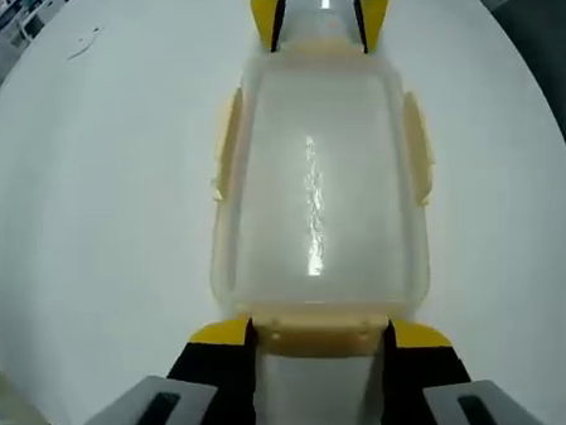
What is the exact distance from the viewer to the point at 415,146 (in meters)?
0.138

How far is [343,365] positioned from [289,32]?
0.246 m

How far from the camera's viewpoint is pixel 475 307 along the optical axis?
114 mm

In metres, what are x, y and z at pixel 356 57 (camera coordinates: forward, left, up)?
(0.173, -0.053, 0.118)

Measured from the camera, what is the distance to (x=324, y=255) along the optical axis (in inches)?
5.25

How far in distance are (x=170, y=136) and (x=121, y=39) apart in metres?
0.218

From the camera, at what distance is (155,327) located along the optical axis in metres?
0.134

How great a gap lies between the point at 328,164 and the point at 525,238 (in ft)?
0.461

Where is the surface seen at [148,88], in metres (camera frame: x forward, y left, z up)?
(0.193, 0.121, 0.103)

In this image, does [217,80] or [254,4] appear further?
[217,80]

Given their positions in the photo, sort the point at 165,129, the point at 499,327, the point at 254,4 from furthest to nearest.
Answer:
the point at 165,129 > the point at 254,4 > the point at 499,327

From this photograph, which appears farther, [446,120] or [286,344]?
[446,120]

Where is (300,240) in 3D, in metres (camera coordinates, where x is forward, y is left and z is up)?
(0.138, -0.009, -0.014)

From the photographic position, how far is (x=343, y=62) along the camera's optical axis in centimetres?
17.2

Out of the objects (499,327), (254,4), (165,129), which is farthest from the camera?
(165,129)

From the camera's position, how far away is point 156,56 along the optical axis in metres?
0.208

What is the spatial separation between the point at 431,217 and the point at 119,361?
0.214 m

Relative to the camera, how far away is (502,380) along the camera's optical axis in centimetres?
9.5

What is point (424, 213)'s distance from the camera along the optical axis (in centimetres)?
13.3

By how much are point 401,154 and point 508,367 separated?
0.509ft

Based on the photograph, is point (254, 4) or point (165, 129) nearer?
point (254, 4)

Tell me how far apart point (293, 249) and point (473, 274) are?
0.340ft

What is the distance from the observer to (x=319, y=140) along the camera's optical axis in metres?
0.153
